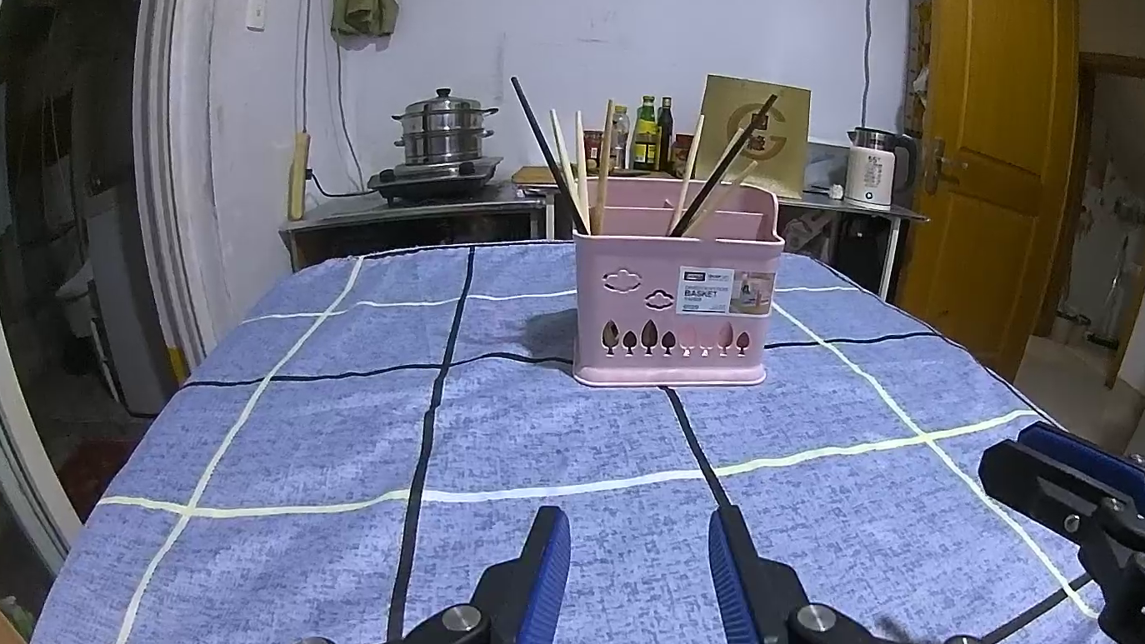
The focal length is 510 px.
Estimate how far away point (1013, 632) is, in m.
0.179
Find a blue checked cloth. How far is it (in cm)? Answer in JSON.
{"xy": [248, 532], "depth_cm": 20.8}
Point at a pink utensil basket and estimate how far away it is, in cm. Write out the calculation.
Position in the image: (670, 311)
Edges: (576, 282), (773, 283)
Size in the image = √((773 - 576)² + (283 - 282)²) = 197 px
Physical size ≈ 13.8 cm
Distance = focal length · physical size / size in the image = 510 · 13.8 / 197 = 35.7 cm
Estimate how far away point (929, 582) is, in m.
0.214
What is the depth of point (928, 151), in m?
1.303
